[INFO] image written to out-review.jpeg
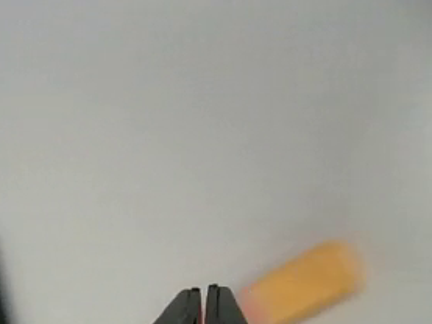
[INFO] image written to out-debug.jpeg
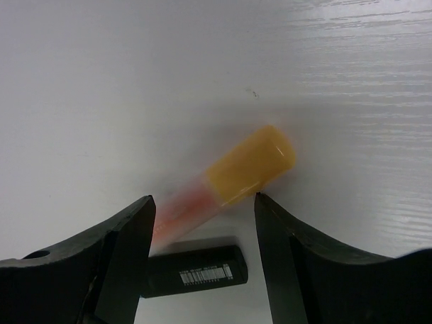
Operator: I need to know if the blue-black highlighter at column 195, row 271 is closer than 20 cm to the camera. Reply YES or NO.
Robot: YES
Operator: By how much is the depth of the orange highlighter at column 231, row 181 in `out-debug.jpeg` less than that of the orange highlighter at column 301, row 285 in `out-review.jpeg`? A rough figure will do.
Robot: 10 cm
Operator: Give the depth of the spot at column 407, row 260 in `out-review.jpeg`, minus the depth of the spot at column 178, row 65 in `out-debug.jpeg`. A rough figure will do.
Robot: 10 cm
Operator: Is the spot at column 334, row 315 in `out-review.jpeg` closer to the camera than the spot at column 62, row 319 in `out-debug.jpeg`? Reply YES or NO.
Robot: NO
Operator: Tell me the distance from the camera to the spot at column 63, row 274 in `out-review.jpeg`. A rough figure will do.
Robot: 31 cm
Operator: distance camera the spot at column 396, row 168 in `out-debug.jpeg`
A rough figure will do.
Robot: 13 cm
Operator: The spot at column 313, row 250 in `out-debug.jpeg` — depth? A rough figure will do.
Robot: 7 cm
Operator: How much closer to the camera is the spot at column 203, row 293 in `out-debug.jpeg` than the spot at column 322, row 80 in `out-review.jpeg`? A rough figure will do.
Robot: 9 cm
